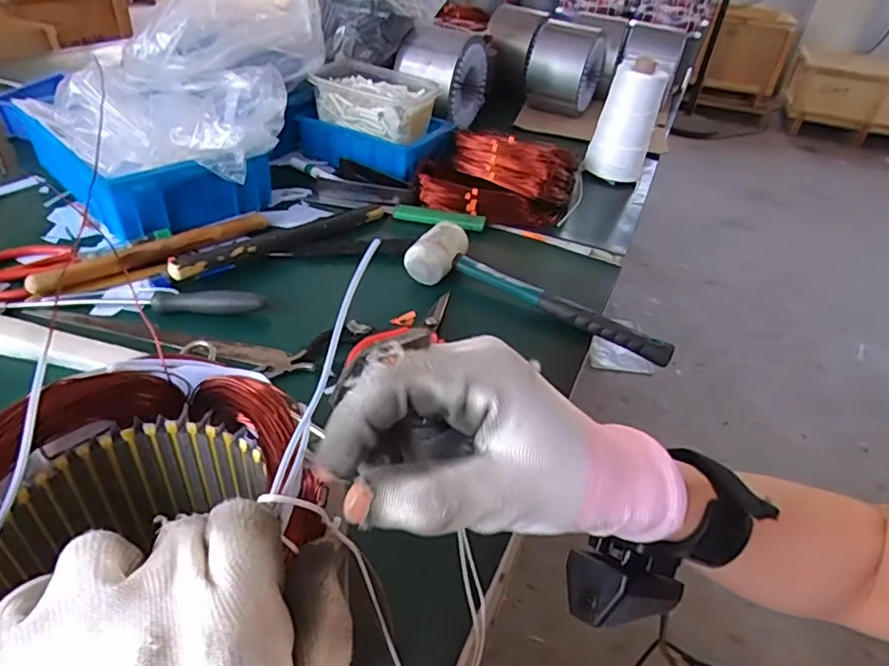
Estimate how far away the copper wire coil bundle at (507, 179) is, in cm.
79.0
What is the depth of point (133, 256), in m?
0.607
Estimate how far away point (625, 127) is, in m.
0.869
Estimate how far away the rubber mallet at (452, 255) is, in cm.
60.7
